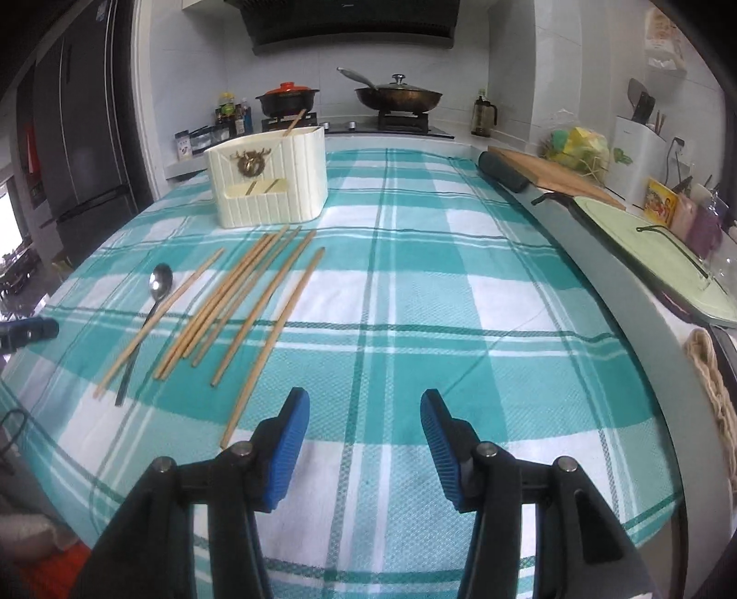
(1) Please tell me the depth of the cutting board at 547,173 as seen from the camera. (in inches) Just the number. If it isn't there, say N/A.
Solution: 15.1
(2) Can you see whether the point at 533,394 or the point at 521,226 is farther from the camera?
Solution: point at 521,226
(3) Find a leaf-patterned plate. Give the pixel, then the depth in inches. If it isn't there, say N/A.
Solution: N/A
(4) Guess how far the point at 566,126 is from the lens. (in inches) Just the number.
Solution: 21.0
